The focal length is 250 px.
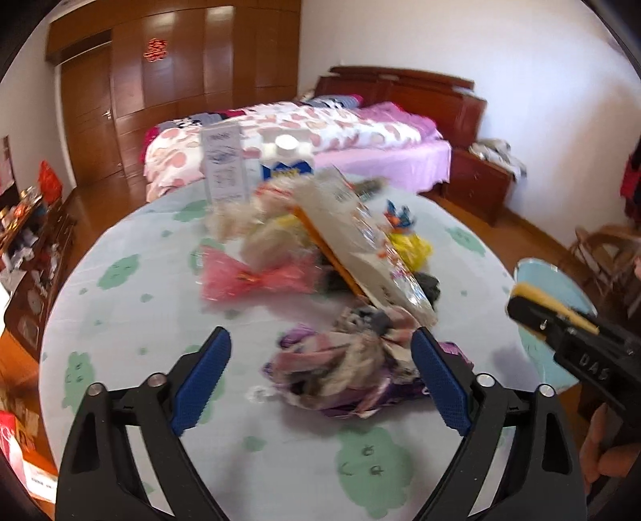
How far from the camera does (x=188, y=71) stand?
2015 mm

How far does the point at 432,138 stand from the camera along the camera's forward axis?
1572 mm

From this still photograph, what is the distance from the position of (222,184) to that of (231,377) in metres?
0.250

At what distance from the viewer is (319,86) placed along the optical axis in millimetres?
2529

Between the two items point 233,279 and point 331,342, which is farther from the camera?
point 233,279

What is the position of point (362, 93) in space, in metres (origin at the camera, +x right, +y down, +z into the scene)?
(0.439, -1.782, 2.126)

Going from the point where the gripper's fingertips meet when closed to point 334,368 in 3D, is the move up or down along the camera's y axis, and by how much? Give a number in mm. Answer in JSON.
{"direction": "down", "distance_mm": 20}

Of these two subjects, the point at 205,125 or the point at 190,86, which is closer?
the point at 205,125

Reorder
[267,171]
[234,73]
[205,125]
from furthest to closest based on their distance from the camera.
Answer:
[234,73], [205,125], [267,171]

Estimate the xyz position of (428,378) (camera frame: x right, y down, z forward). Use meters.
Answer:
(0.044, 0.048, 0.088)

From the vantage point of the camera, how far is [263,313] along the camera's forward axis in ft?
0.681

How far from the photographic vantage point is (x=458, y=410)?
0.061 metres

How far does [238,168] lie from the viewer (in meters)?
0.301

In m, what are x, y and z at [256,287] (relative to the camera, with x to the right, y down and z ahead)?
(-0.056, 0.020, 0.208)

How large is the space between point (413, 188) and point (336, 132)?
0.707m

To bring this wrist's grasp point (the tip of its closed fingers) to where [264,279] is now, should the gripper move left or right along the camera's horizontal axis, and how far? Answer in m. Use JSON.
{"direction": "left", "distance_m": 0.047}

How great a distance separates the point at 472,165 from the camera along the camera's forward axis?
4.979 feet

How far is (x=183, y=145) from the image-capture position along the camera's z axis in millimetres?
835

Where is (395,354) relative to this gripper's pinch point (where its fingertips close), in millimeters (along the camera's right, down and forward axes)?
(43, 18, 2)

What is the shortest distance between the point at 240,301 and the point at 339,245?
0.349ft

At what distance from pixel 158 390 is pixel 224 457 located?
9.6 centimetres

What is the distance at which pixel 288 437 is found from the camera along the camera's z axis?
0.127 metres

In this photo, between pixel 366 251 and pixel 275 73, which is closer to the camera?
pixel 366 251

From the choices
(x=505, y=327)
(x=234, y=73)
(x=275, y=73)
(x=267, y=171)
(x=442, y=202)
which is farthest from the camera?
(x=275, y=73)

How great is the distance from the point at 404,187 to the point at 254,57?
9.500 feet

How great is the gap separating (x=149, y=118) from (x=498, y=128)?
3.693 metres

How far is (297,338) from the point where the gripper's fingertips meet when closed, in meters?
0.021
